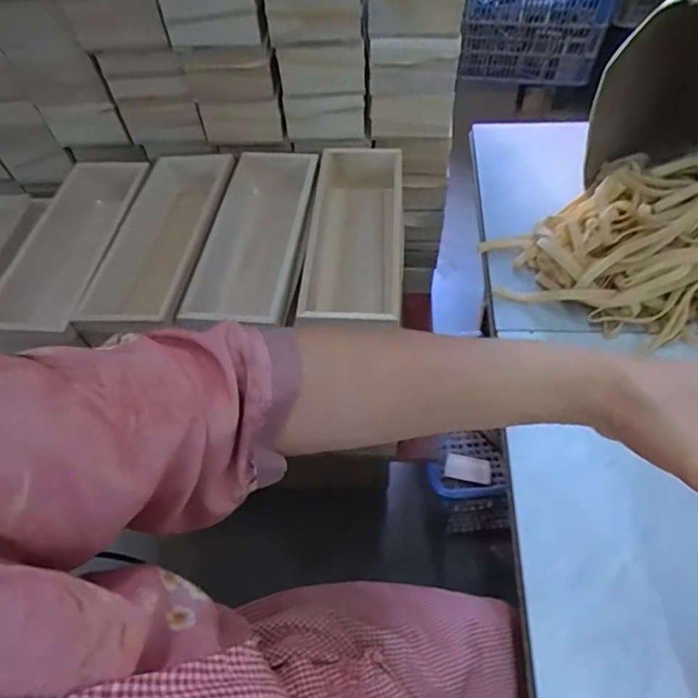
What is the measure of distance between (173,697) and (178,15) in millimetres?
613

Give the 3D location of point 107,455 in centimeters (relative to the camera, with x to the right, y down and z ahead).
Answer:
(-10.2, 4.5, 21.6)

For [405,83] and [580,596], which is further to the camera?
[405,83]

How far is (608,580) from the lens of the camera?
42.8 centimetres

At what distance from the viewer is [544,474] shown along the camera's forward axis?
18.75 inches

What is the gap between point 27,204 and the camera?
75.7 cm

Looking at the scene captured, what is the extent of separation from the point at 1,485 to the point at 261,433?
13.8cm

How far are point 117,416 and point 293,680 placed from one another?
0.877ft

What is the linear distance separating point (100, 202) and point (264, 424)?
57.3 centimetres

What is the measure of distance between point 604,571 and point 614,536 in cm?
3.2

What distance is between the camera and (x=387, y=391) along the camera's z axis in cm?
30.8

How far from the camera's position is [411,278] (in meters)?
0.877

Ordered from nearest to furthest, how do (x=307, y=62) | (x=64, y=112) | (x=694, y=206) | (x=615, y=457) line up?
(x=615, y=457) < (x=694, y=206) < (x=307, y=62) < (x=64, y=112)

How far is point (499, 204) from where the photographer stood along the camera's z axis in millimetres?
830

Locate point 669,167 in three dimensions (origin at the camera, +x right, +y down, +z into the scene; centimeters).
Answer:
(35.6, -20.1, 57.0)

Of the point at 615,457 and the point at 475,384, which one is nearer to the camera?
the point at 475,384

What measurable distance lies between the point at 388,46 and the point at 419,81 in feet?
0.171

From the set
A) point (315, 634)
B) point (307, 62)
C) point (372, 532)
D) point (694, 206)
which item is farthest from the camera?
point (372, 532)

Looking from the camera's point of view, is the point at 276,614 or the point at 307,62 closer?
the point at 276,614

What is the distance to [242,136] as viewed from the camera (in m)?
0.677

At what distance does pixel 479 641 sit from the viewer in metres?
0.487

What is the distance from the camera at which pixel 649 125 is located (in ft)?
2.129

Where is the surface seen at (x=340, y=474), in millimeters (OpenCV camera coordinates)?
(-17, 262, 1067)
